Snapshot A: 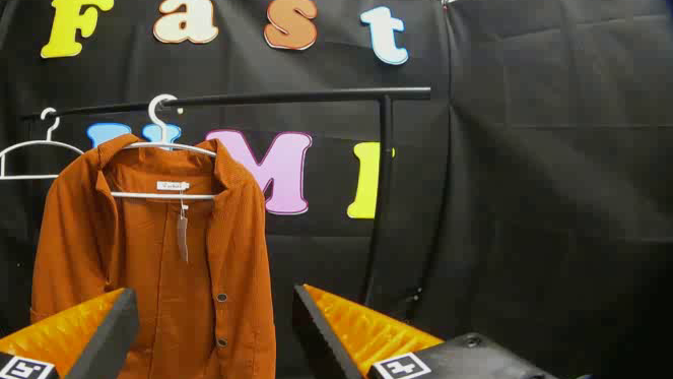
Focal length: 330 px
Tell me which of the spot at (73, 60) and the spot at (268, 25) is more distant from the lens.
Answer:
the spot at (268, 25)
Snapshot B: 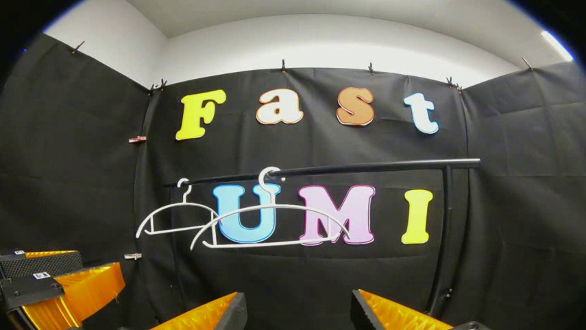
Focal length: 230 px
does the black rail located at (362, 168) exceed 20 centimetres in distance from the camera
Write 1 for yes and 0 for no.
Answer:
1
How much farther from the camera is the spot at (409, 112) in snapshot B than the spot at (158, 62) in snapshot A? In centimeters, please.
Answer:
20.0 centimetres
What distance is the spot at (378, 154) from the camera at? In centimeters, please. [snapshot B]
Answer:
103.0 centimetres
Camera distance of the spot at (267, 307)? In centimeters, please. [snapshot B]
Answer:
85.1 centimetres
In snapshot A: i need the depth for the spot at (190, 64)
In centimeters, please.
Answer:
92.1 centimetres
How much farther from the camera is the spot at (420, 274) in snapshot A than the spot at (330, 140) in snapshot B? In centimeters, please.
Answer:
34.4 centimetres
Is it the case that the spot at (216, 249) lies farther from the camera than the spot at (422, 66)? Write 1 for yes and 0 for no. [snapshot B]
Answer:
0
